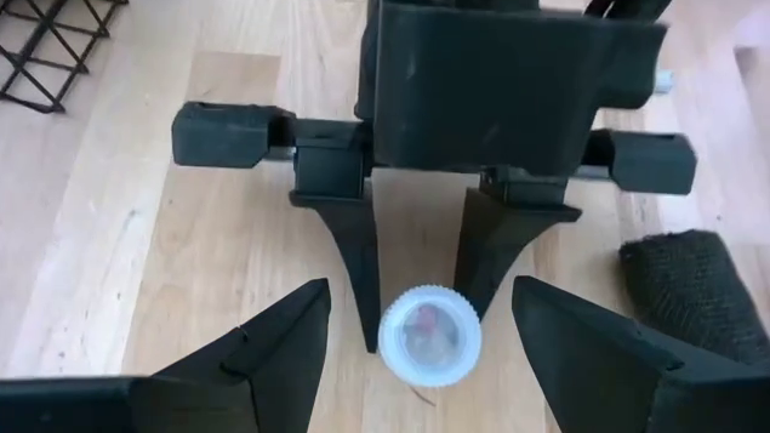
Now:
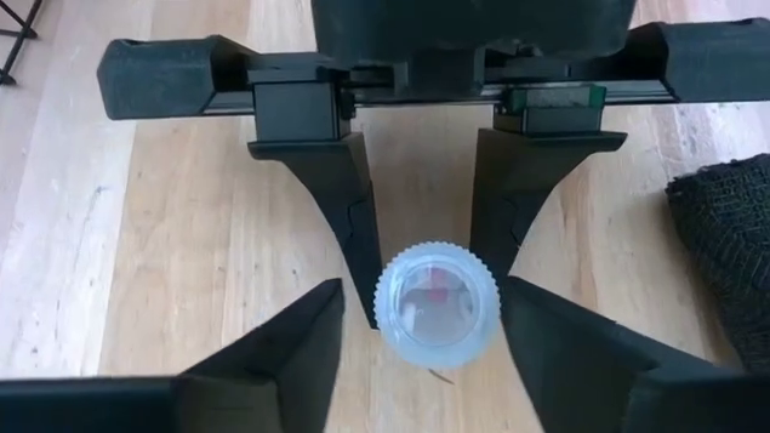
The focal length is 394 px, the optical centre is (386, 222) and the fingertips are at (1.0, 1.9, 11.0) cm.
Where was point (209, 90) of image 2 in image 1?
[263, 150]
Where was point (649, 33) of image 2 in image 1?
[603, 135]
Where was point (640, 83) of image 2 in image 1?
[596, 167]
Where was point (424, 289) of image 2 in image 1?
[422, 324]
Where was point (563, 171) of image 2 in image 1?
[532, 235]
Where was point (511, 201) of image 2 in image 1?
[490, 254]
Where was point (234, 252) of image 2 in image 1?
[251, 277]
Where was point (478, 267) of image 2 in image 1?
[466, 307]
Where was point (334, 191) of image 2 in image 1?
[351, 235]
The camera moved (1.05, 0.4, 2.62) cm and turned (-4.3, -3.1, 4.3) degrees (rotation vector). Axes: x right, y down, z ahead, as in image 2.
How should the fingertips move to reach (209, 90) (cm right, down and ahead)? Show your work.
Same point in image 1: (263, 150)
Lens distortion: small
Corrected for the turn = (263, 150) rotated by (4.3, 3.1, -4.3) degrees = (278, 129)
Shift in x = 278 − 209 = 69 px
Pixels from centre = 278 − 386 = -108 px
Depth = (focal length × move right − pixels from centre × move ahead) / shift = (394 × 1.05 − (-108) × 2.62) / 69 = (413.7 − (-282.96)) / 69 = 696.66 / 69 = 10.1 cm
Right of the camera = (x − centre x) × depth / focal length = (209 − 386) × 10.1 / 394 = -4.5 cm
Down from the camera = (y − centre y) × depth / focal length = (90 − 222) × 10.1 / 394 = -3.4 cm
Offset = (right, down, depth) − fingertips = (-4.5, -3.4, 10.1) − (1.0, 1.9, 11.0) = (-5.5, -5.3, -0.9) cm
Between the fingers? no
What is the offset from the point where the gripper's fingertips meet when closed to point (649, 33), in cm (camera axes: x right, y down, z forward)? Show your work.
Same point in image 1: (603, 135)
Lens distortion: small
Corrected for the turn = (603, 135) rotated by (4.3, 3.1, -4.3) degrees = (628, 82)
Shift in y = 82 − 33 = 49 px
Pixels from centre = 82 − 222 = -140 px
Depth = (focal length × move down − pixels from centre × move ahead) / shift = (394 × 0.4 − (-140) × 2.62) / 49 = (157.6 − (-366.8)) / 49 = 524.4 / 49 = 10.7 cm
Right of the camera = (x − centre x) × depth / focal length = (649 − 386) × 10.7 / 394 = 7.1 cm
Down from the camera = (y − centre y) × depth / focal length = (33 − 222) × 10.7 / 394 = -5.1 cm
Offset = (right, down, depth) − fingertips = (7.1, -5.1, 10.7) − (1.0, 1.9, 11.0) = (6.1, -7.0, -0.3) cm
Between the fingers? no
